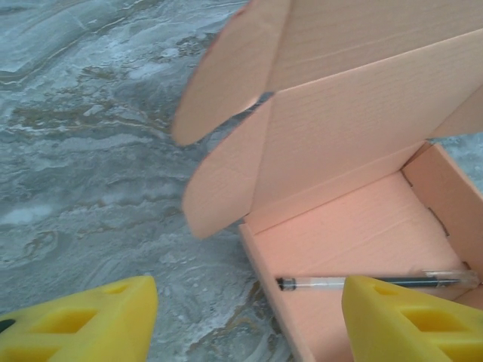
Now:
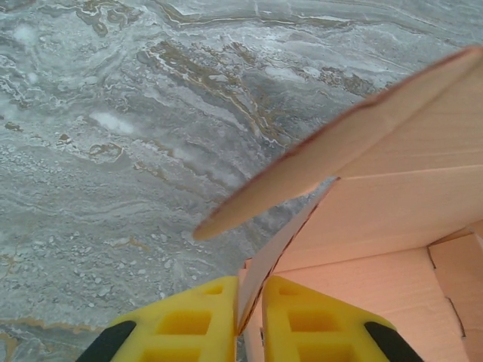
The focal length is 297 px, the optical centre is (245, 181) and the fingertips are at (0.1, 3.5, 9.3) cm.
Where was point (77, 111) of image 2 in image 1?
out of view
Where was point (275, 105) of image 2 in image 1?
[160, 102]
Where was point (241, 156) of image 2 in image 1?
[162, 164]
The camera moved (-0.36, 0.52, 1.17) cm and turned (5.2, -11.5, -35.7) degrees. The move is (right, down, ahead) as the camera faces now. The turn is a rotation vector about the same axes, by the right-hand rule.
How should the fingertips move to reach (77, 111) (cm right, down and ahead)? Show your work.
In image 1: out of view, so can't triangulate
Estimated depth: about 21.7 cm
Right of the camera = (x - centre x) * depth / focal length = (77 - 245) * 21.7 / 297 = -12.3 cm
Down from the camera = (y - centre y) * depth / focal length = (111 - 181) * 21.7 / 297 = -5.1 cm
From the fingertips = (right, down, depth) - fingertips = (-12.3, -5.1, 21.7) - (0.1, 3.5, 9.3) = (-12.4, -8.6, 12.4) cm
Would closing now pinch that exact spot? no
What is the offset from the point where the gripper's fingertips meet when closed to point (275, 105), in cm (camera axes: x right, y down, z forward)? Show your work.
In image 1: (160, 102)
Lens distortion: small, but the point shifts too little to triangulate reliably
Estimated depth: about 25.9 cm
Right of the camera = (x - centre x) * depth / focal length = (275 - 245) * 25.9 / 297 = 2.6 cm
Down from the camera = (y - centre y) * depth / focal length = (105 - 181) * 25.9 / 297 = -6.6 cm
From the fingertips = (right, down, depth) - fingertips = (2.6, -6.6, 25.9) - (0.1, 3.5, 9.3) = (2.5, -10.1, 16.6) cm
Would closing now pinch that exact spot? no
